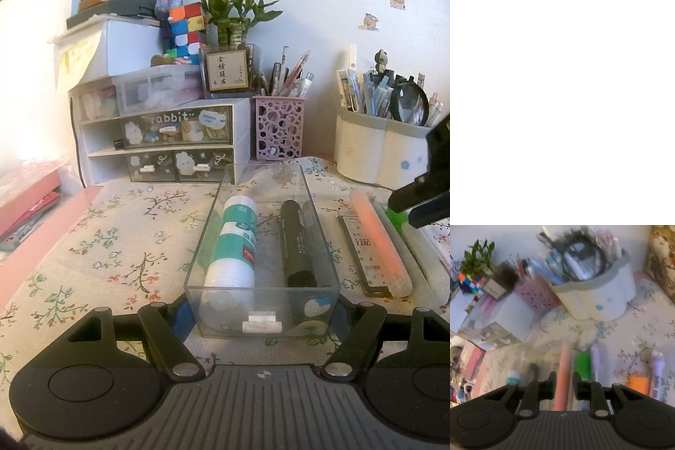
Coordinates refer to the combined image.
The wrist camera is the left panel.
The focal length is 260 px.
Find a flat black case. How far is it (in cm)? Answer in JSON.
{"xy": [363, 253], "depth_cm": 18.9}
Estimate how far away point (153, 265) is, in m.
0.180
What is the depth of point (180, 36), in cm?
26.9
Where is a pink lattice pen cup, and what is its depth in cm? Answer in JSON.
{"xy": [279, 128], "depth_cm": 34.3}
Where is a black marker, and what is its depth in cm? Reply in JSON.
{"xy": [296, 242], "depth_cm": 17.0}
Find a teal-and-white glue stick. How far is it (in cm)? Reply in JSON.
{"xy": [234, 249], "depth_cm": 15.0}
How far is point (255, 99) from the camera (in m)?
0.327
